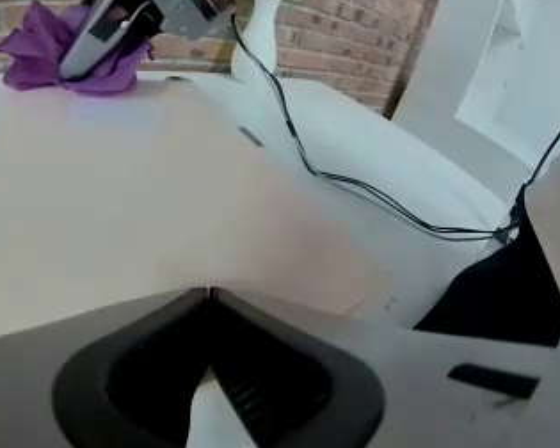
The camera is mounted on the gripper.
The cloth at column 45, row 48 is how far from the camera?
13.8 cm
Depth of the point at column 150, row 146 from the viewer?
17.5 cm
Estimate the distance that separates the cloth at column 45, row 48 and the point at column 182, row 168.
17.0 cm
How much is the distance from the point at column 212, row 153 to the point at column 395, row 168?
38.3 cm
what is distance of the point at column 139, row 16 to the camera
17.5 cm
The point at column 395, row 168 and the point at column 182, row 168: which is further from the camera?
the point at column 395, row 168
